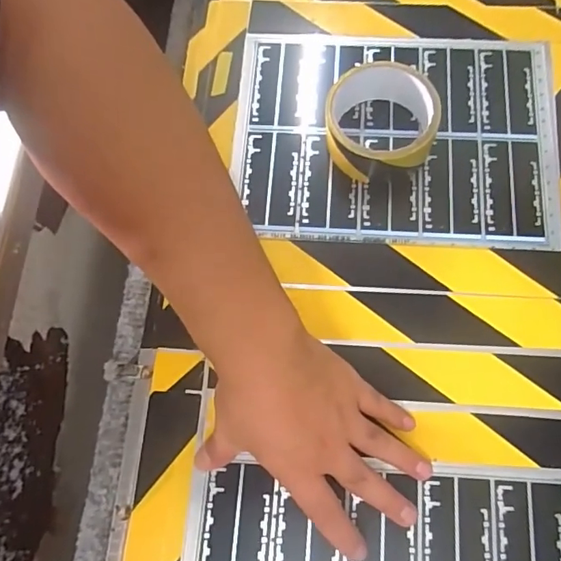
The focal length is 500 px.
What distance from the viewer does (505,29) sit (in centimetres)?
45.3

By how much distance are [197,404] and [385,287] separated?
0.171 m

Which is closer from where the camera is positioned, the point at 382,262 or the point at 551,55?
the point at 382,262

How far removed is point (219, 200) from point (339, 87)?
0.195 m

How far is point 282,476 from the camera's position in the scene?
1.030 feet

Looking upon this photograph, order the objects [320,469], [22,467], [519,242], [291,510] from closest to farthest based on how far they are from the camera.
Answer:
[320,469] → [291,510] → [519,242] → [22,467]

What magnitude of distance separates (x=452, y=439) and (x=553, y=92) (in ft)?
1.034

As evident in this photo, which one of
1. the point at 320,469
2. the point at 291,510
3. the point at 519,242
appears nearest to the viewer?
the point at 320,469

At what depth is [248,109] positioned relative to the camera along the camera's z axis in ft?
1.491

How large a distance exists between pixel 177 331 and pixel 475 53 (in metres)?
0.359

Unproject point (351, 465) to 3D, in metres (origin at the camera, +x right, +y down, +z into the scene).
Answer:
(0.047, 0.122, 0.328)

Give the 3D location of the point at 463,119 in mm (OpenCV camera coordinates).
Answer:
(159, -140, 426)

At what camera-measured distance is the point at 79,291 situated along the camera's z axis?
1.693 feet

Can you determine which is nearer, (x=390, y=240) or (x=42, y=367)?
(x=390, y=240)

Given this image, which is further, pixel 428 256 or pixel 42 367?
pixel 42 367

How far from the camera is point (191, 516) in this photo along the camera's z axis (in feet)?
1.183

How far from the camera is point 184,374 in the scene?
15.39 inches

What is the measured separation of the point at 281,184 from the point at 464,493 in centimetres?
27.8

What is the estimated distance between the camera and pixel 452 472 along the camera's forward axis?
0.350 metres

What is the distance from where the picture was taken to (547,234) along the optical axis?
0.393m

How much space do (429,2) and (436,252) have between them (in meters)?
0.253

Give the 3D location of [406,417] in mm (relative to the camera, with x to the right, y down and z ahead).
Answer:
(91, 98, 355)

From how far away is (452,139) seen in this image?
0.424 meters
